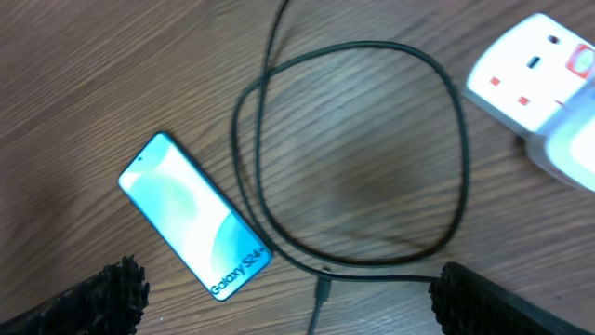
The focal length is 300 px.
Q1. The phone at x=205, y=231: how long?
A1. 15.5 cm

